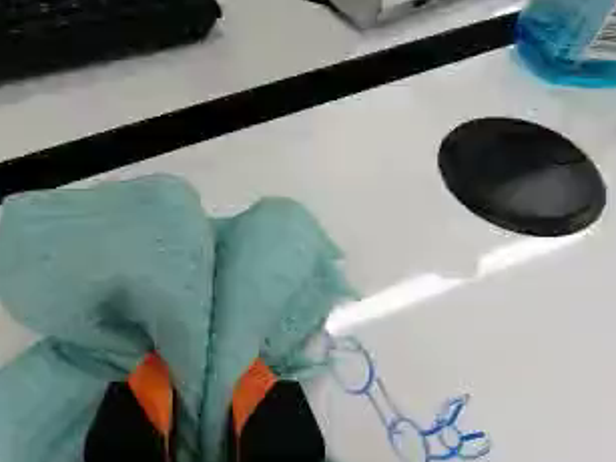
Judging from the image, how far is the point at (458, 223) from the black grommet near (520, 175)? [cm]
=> That's roughly 5.4 cm.
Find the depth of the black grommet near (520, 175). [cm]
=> The depth is 30.9 cm.
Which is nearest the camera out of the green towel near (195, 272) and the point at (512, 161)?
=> I'd say the green towel near (195, 272).
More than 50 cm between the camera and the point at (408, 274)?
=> No
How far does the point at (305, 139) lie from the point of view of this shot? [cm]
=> Looks like 30.4 cm.
